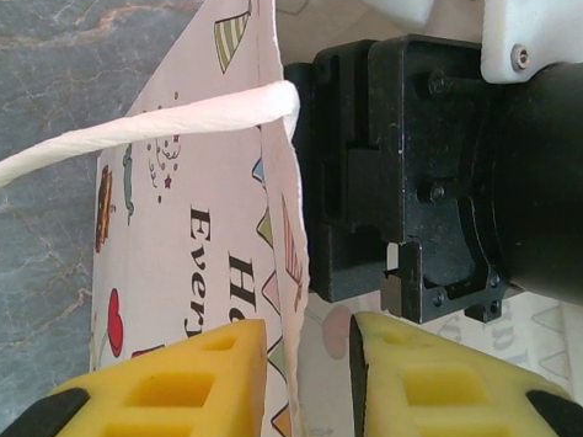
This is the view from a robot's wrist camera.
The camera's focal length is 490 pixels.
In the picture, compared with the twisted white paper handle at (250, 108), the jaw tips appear lower.
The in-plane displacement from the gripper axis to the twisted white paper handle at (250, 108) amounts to 10 millimetres left and 44 millimetres up.
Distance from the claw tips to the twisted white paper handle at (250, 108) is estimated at 46 millimetres.
